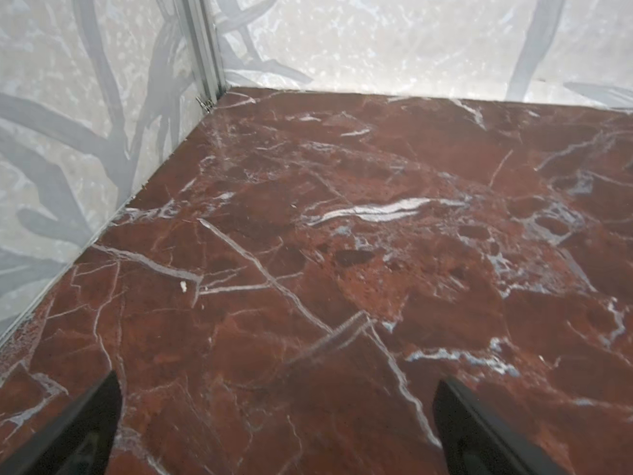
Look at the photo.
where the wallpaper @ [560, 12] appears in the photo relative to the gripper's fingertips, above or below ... Above.
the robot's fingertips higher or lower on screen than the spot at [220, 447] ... Higher.
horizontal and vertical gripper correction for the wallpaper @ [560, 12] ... 29 cm right / 11 cm up.
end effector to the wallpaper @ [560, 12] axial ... 31 cm.
